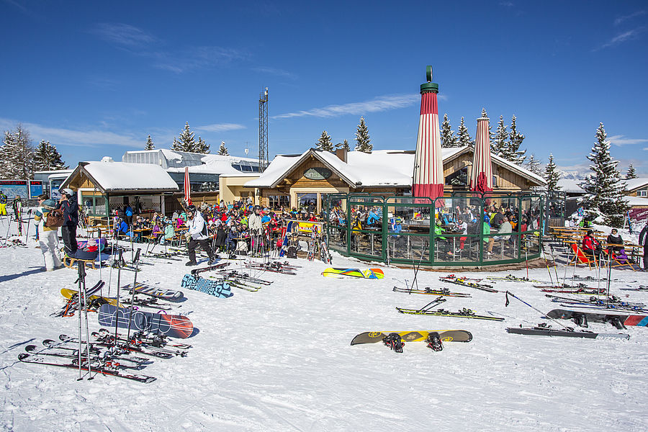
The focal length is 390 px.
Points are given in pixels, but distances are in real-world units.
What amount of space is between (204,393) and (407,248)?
8998 millimetres

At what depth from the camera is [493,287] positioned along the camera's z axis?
1012 centimetres

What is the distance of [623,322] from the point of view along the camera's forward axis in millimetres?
7199

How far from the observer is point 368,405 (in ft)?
14.8

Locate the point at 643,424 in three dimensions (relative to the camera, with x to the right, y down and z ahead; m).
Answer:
(3.42, 2.23, 4.13)

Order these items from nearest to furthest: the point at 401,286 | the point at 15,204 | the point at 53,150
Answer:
the point at 401,286 → the point at 15,204 → the point at 53,150

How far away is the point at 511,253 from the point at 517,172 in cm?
1185

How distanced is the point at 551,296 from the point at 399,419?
6.79m

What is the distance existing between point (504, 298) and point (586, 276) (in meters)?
4.51

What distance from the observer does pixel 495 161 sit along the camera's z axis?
22703 millimetres

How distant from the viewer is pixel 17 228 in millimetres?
20984

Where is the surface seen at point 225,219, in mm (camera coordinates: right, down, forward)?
(-4143, 137, 16250)

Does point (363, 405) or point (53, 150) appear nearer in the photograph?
point (363, 405)

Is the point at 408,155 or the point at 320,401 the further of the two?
the point at 408,155

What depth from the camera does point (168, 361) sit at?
5.46 metres

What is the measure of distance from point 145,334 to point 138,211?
18.7m

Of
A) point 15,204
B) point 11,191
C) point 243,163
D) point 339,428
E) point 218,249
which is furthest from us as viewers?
point 243,163

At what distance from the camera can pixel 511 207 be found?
490 inches

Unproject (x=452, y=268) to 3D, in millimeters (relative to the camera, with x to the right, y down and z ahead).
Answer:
(4074, 1678, 12219)

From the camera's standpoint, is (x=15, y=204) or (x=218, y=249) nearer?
(x=218, y=249)

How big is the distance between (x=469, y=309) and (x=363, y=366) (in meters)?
3.67

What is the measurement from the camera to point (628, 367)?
5.52 meters

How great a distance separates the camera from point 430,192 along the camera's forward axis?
12695mm
